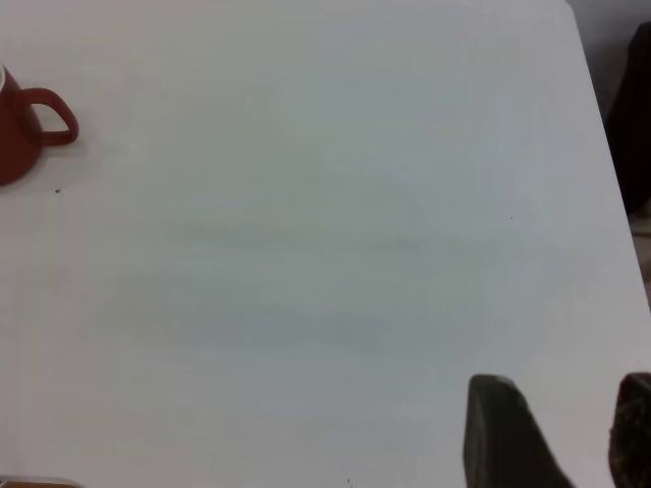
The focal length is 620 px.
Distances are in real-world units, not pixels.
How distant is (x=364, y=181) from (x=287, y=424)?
230 millimetres

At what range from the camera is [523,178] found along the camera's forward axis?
57.5cm

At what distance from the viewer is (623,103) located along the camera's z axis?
2.382 ft

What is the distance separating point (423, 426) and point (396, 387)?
0.111ft

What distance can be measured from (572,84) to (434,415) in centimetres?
38.2

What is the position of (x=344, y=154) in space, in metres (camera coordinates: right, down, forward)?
(0.023, -0.089, 0.579)

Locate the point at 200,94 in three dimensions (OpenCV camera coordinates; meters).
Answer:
(-0.116, -0.152, 0.607)

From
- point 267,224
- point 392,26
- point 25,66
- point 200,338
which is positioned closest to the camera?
point 200,338

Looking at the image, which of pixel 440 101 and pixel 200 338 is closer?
pixel 200 338

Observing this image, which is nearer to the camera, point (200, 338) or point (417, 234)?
point (200, 338)

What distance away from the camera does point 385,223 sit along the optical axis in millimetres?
543

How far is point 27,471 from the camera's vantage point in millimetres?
429

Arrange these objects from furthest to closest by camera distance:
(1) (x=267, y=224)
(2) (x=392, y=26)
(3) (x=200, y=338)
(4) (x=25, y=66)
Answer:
(2) (x=392, y=26)
(4) (x=25, y=66)
(1) (x=267, y=224)
(3) (x=200, y=338)

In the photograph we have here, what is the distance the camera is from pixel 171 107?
59.7 centimetres

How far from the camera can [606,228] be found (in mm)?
551

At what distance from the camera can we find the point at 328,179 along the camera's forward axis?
0.564m

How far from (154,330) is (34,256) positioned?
0.122 m

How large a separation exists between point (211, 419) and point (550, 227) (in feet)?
1.088

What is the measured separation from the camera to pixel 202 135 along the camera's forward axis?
1.908 ft

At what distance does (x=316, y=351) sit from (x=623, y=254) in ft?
0.919

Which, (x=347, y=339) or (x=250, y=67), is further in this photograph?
(x=250, y=67)

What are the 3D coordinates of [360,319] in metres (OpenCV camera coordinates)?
(0.033, 0.057, 0.496)

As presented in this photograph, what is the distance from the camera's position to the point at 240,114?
59.7 cm
